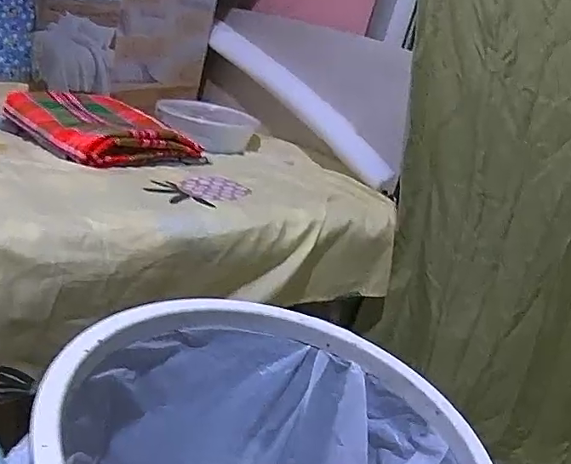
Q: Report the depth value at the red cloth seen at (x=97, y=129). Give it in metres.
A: 0.833 m
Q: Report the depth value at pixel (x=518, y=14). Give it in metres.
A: 0.908 m
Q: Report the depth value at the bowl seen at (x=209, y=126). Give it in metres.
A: 1.107 m
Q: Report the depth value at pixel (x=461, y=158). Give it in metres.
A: 0.991 m
